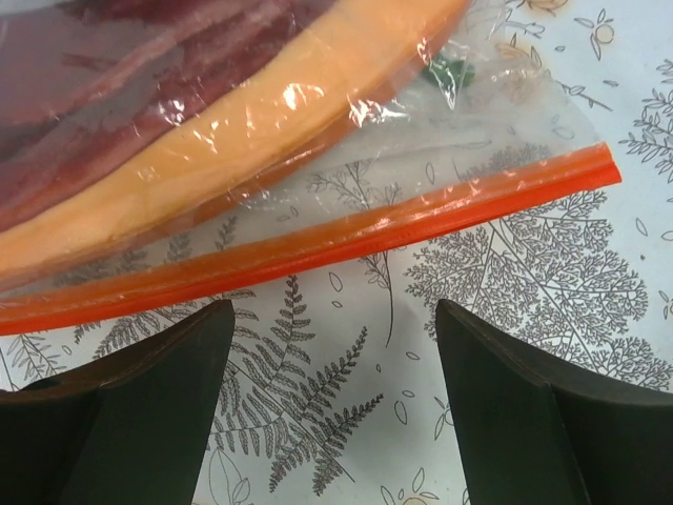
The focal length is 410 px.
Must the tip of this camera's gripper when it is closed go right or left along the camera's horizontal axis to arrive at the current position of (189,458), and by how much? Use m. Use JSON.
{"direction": "left", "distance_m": 0.037}

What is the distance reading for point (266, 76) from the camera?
0.423 ft

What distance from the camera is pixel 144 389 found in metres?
0.083

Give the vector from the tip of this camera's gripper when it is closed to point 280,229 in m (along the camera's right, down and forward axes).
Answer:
(-0.022, -0.030, 0.023)

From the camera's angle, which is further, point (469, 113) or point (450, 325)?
point (469, 113)

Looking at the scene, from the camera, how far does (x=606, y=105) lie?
0.168 metres

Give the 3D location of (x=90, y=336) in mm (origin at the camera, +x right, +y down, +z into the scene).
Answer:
(-105, 34, 175)

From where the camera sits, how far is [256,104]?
13.0 centimetres

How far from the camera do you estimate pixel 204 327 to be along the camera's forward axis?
11.9 centimetres

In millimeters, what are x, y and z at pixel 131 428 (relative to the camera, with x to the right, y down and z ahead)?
(-39, 33, 78)

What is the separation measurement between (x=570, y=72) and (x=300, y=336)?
156 millimetres

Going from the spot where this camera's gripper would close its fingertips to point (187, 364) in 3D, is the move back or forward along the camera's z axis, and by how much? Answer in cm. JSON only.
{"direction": "back", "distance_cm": 4.3}

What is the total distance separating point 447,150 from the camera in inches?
6.70

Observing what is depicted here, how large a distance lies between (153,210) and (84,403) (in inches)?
3.30

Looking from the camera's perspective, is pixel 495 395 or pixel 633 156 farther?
pixel 633 156

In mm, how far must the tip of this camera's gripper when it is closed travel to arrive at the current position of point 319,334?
26

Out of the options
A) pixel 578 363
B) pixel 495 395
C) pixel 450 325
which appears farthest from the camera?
pixel 578 363

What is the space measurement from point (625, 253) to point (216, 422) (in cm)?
18.2

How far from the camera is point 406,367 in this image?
169 millimetres

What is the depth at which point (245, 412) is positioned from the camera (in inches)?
6.75

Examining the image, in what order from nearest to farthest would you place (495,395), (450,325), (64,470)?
1. (64,470)
2. (495,395)
3. (450,325)

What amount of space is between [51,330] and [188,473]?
11.2 cm

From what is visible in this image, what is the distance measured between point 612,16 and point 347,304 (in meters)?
0.161

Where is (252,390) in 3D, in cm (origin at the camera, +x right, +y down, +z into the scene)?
(-3.5, 5.6, 17.2)

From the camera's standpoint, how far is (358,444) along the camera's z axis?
16.9 cm

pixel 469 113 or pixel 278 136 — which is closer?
pixel 278 136
